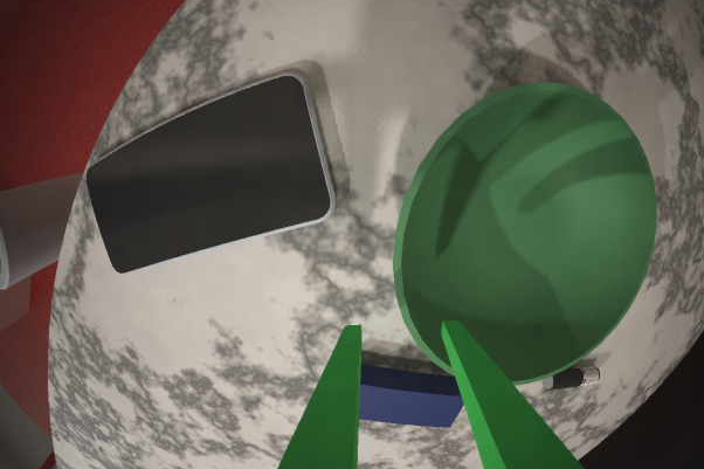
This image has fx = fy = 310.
(1) Does aligning the hand with the battery involve moving right? (Y/N)
Solution: Y
(2) Does aligning the hand with the phone involve moving right? (Y/N)
Solution: N
(3) Does aligning the hand with the bowl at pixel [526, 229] involve moving right? (Y/N)
Solution: Y
(4) Does aligning the hand with the spot at pixel [641, 207] involve moving right? (Y/N)
Solution: Y
